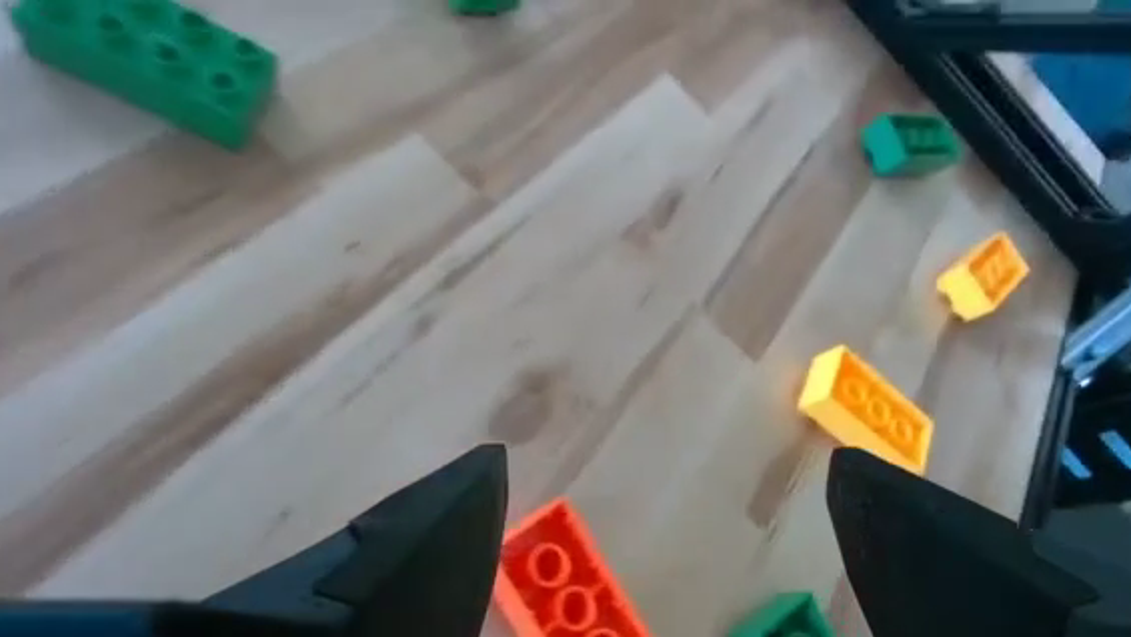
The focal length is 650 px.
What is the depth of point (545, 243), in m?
0.27
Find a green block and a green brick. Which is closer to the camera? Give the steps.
Green block: pixel (139, 47), depth ~ 20.0 cm
Green brick: pixel (907, 141), depth ~ 39.1 cm
Depths: 20.0 < 39.1
Closer to the camera: green block
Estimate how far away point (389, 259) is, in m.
0.24
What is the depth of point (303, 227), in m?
0.23
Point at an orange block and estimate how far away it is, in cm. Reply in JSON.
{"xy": [565, 603], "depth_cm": 21.1}
